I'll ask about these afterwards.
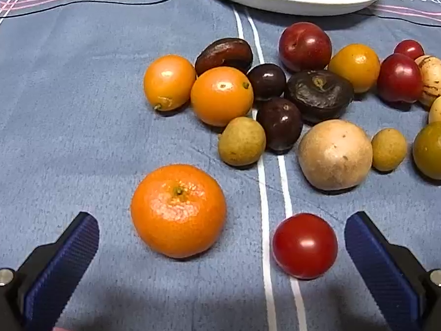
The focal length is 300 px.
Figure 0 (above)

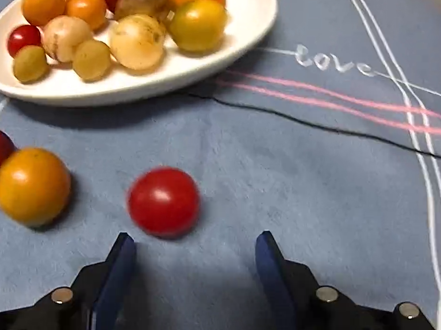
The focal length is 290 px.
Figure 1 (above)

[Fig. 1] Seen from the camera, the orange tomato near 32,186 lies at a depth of 11.3 cm.
